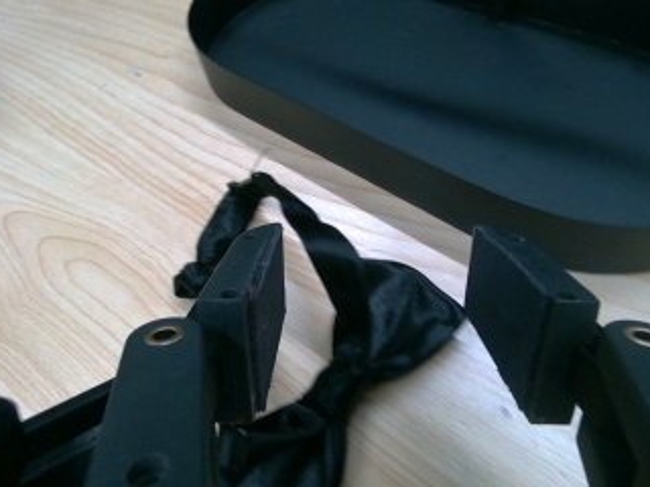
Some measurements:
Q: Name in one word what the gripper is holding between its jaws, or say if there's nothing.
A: Nothing
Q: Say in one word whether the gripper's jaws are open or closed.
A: Open
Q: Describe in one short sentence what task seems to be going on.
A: The robot seems to be about to pick up a black satin bow tie from the table.
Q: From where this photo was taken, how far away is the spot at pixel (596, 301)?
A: It's roughly 2.8 in from the lens.
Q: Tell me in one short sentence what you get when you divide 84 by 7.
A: Dividing 84 by 7 gives 12.
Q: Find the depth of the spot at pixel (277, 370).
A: 6.1 in or so.
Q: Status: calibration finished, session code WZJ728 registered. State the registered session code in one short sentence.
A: The registered session code is WZJ728.
